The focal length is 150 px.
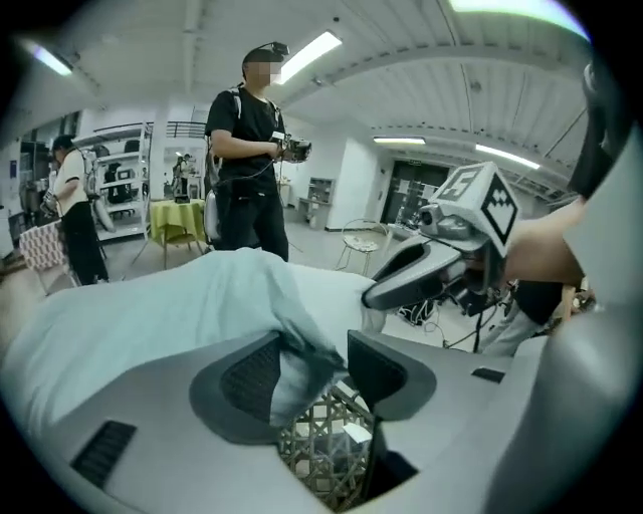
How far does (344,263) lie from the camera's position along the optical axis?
2.306 meters

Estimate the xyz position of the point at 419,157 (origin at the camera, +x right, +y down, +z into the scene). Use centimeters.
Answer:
(301.9, -298.2, 351.3)

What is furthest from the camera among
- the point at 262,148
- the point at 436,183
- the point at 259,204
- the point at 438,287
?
the point at 436,183

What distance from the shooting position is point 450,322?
1.342m

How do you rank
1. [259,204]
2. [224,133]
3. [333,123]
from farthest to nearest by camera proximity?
[333,123]
[259,204]
[224,133]

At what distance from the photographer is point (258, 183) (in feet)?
2.470

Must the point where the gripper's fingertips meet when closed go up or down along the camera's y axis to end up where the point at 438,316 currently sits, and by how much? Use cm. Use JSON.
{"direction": "down", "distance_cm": 64.8}

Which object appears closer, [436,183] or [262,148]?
[262,148]

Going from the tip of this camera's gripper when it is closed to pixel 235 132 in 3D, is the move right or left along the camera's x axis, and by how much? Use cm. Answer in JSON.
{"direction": "left", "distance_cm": 43.6}

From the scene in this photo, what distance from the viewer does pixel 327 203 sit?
3632mm

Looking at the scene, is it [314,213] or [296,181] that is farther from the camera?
[296,181]

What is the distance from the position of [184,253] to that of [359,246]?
2.268 m

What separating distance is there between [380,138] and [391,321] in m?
3.729

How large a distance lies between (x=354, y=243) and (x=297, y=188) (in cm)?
349.8

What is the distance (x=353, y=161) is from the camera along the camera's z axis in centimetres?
339.9

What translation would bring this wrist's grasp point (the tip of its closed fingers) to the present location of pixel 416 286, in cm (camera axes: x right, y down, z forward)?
(7.9, -2.7, 0.9)

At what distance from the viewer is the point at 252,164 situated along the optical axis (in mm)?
689

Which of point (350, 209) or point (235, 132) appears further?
point (350, 209)

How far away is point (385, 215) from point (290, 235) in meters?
3.979

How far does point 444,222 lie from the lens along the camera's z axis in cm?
12.9

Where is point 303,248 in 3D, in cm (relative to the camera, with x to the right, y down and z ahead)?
(-23.9, -14.7, 257.3)

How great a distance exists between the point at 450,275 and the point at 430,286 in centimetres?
2.1

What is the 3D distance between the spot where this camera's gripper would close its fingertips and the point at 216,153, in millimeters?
862

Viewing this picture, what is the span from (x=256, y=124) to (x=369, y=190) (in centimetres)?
434.6

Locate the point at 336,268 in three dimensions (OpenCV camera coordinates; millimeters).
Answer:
(256, 163, 2114)

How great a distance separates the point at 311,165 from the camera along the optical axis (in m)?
3.836

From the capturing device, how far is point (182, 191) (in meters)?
3.736
